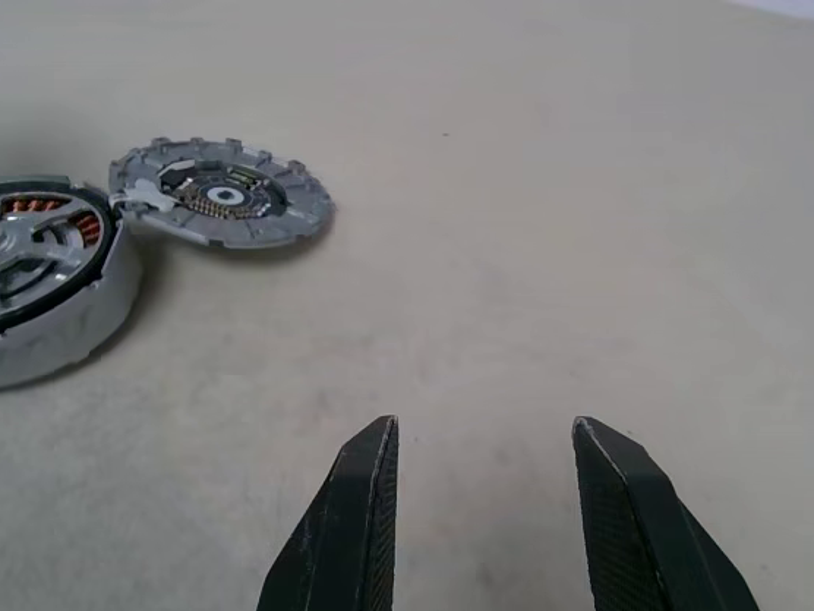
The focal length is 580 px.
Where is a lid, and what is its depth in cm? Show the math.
Position in the image: (215, 194)
Edge pixels: (111, 189), (330, 198)
Size in the image = sqrt((330 - 111)^2 + (198 - 189)^2) = 219 px
Actual size: about 8.0 cm
Depth = focal length * actual size / size in the image = 580 * 8.0 / 219 = 21.2 cm
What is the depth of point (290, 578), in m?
0.067
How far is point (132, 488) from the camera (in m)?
0.156
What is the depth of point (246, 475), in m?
0.162
